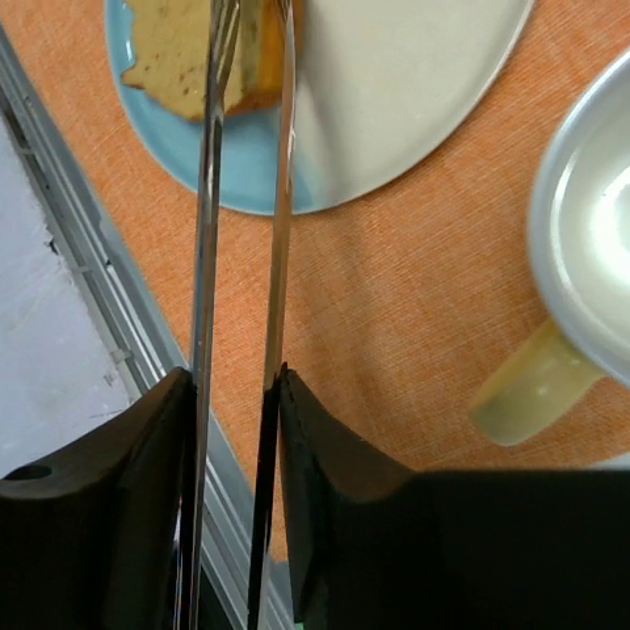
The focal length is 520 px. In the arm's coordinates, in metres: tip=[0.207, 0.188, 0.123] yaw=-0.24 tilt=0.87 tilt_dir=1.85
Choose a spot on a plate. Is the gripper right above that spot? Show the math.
Plate: at (394, 72)
Going straight down, the gripper lands at: (356, 328)
Error right in the picture ≈ 0.016 m
Error up in the picture ≈ 0.108 m
Picture right, in the arm's axes = (cos(yaw), sin(yaw)) = (cos(-0.24), sin(-0.24)) = (0.971, -0.238)
Picture up, in the arm's axes = (-sin(yaw), cos(yaw)) = (0.238, 0.971)
Move = error right · picture right + error up · picture up = 0.016 · (0.971, -0.238) + 0.108 · (0.238, 0.971) = (0.041, 0.101) m
Goal = tip + move = (0.207, 0.188) + (0.041, 0.101) = (0.248, 0.289) m
Distance to move = √(0.041² + 0.101²) = 0.109 m
Lined up (within 0.02 m)? 0.109 ≥ 0.02, so no
